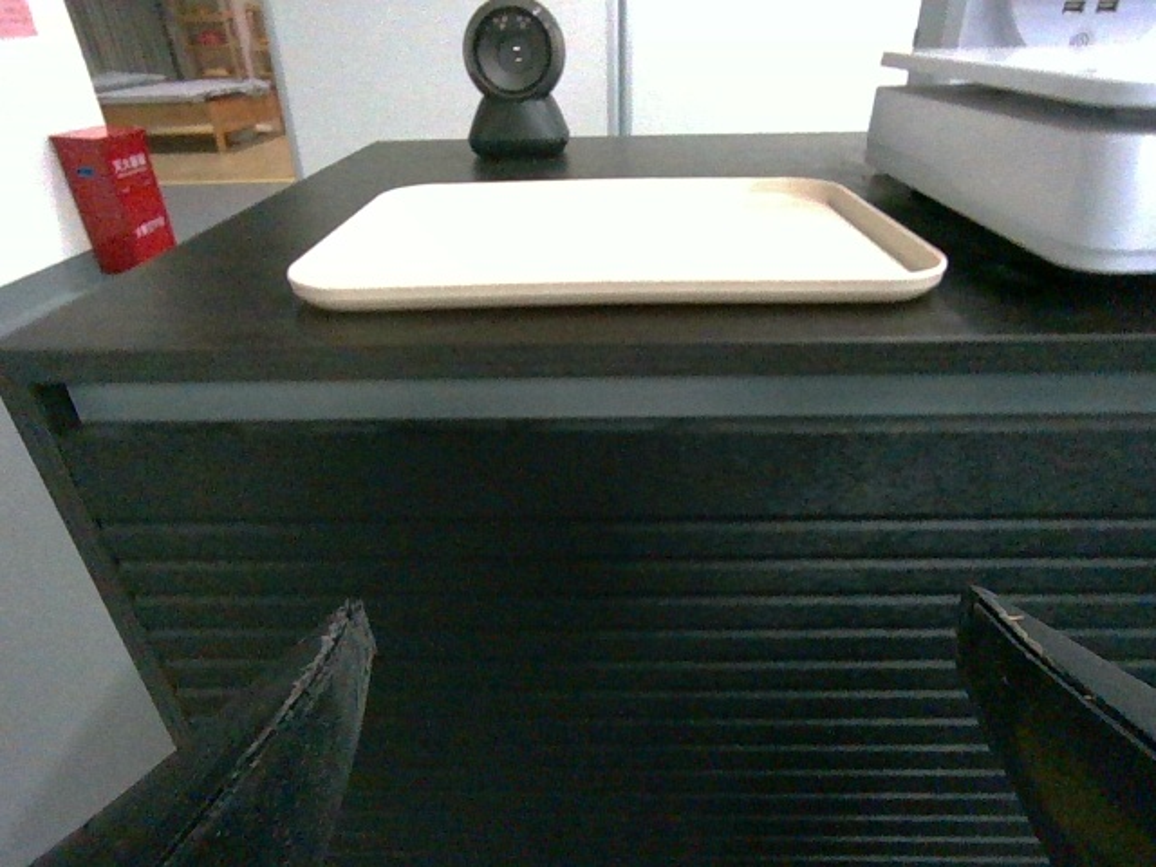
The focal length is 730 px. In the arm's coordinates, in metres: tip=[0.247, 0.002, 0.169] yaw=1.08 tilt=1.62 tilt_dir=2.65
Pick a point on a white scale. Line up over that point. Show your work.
White scale: pixel (1050, 185)
Going straight down, the gripper lands at: (649, 814)
Gap right in the image ≈ 0.185 m
Gap up in the image ≈ 0.242 m
Image right, in the arm's axes = (cos(yaw), sin(yaw)) = (cos(1.08), sin(1.08)) = (0.471, 0.882)
Image up, in the arm's axes = (-sin(yaw), cos(yaw)) = (-0.882, 0.471)
Move = gap right · image right + gap up · image up = 0.185 · (0.471, 0.882) + 0.242 · (-0.882, 0.471) = (-0.126, 0.277) m
Target = tip + move = (0.247, 0.002) + (-0.126, 0.277) = (0.121, 0.279) m
Length of the move = √((-0.126)² + 0.277²) = 0.304 m
Lined up already (within 0.02 m)? 0.304 ≥ 0.02, so no
